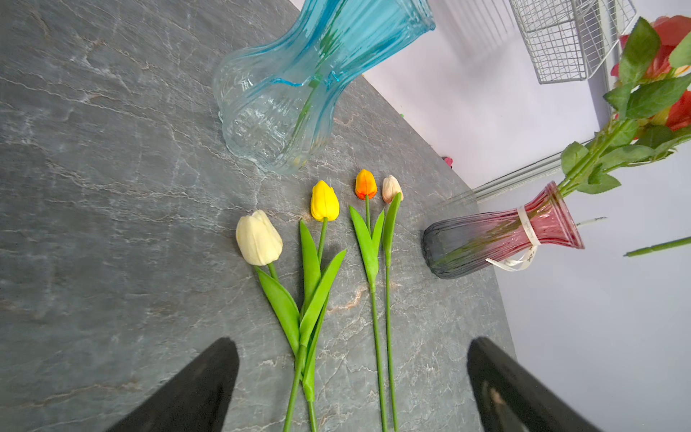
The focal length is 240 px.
Question: Flicking between left and right images of a stereo camera here, which would appear to jump more: the orange tulip seen at <365, 185> or the teal-blue vase seen at <279, 83>?
Answer: the teal-blue vase

Question: Suppose a hand passes sideways just in front of the lens, blocking the yellow tulip seen at <325, 207> later than the maroon vase seen at <464, 240>. From which side, right or left, did it enter?
Answer: right

Question: Suppose a toy car drives from the maroon vase seen at <464, 240> straight to the photo's right side. Does it have to cross the middle of the photo?
Answer: no

